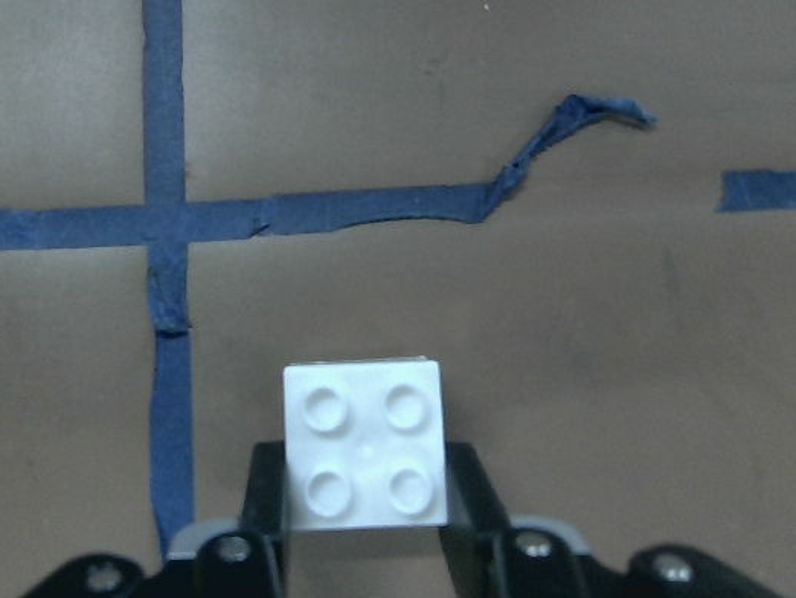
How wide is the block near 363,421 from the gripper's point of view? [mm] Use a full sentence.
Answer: The span of the block near 363,421 from edge to edge is 31 millimeters.
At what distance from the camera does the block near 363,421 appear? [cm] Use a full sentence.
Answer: Looking through the camera, the block near 363,421 is about 14.1 centimeters away.
